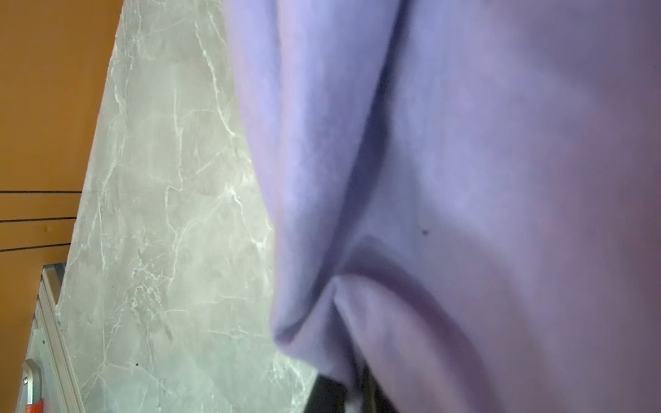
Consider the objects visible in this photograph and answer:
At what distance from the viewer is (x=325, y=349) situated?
8.7 cm

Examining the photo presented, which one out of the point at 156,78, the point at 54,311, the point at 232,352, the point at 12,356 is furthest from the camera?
the point at 12,356

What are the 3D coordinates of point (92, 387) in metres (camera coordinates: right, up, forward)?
(-0.213, -0.150, 0.309)

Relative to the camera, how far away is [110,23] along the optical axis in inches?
12.96

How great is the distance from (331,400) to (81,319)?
357 millimetres

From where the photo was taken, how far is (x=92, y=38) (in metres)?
0.328

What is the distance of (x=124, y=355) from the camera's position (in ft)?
0.862

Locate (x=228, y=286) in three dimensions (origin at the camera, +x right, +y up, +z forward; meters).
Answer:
(-0.054, -0.039, 0.175)

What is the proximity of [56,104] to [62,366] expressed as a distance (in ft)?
0.861

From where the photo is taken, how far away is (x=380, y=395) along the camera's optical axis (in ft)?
0.237

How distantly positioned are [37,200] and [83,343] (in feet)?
0.573

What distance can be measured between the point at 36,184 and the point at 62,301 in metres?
0.128

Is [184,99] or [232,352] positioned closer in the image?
[232,352]

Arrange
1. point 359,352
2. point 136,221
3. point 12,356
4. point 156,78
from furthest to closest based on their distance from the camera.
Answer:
point 12,356 → point 136,221 → point 156,78 → point 359,352

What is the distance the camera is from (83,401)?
32.4cm

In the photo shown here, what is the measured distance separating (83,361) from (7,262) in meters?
0.179

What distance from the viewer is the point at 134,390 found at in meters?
0.252

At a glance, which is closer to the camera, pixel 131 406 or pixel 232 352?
pixel 232 352

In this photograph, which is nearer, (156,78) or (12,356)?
(156,78)

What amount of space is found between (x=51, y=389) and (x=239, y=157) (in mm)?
397

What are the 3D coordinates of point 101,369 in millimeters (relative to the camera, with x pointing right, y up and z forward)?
(-197, -130, 295)

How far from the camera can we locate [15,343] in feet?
1.511

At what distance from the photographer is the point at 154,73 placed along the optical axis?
23.0 cm
